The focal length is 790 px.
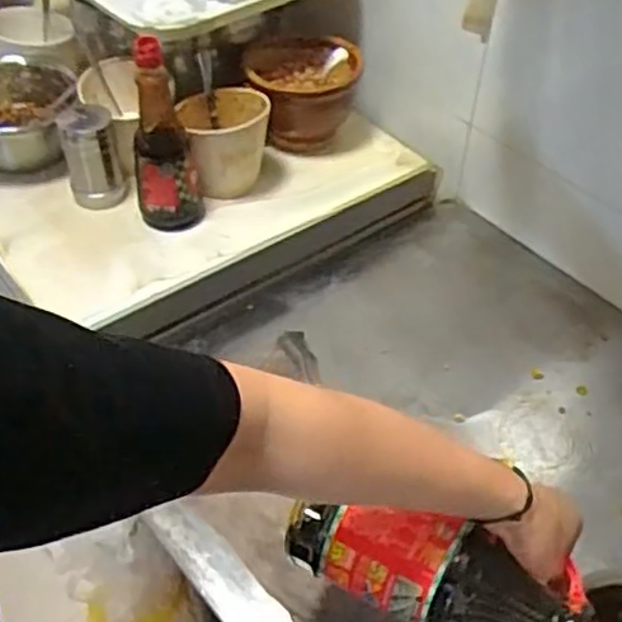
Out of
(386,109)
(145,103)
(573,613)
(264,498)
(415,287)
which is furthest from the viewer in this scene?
(386,109)

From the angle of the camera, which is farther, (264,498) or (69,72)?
(69,72)

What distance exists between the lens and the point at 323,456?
43.5cm

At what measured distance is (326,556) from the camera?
0.566 meters

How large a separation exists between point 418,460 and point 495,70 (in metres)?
0.642

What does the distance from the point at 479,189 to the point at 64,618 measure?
0.987 meters

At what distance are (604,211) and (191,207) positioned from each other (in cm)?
47.9

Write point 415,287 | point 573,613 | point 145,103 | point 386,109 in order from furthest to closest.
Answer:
point 386,109
point 415,287
point 145,103
point 573,613

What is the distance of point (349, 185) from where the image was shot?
0.992 m

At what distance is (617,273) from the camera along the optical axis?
3.067 ft

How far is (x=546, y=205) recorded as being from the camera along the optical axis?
0.979m

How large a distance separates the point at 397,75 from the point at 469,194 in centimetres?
18.0

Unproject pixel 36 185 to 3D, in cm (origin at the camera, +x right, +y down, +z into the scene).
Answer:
(-32.9, -14.9, 96.0)

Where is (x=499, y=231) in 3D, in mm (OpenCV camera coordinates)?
(244, -102, 1027)

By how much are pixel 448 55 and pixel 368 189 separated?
187 millimetres

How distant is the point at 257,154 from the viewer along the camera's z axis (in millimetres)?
940

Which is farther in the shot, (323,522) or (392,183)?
(392,183)

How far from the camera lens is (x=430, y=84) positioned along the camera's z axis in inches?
40.32

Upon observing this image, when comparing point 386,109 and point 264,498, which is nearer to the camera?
point 264,498

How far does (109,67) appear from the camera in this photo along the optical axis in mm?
963

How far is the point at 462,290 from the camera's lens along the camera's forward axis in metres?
0.969

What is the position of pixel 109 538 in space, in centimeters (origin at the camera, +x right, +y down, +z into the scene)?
(-25.8, 29.2, 99.3)

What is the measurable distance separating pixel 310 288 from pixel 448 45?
33.9 cm
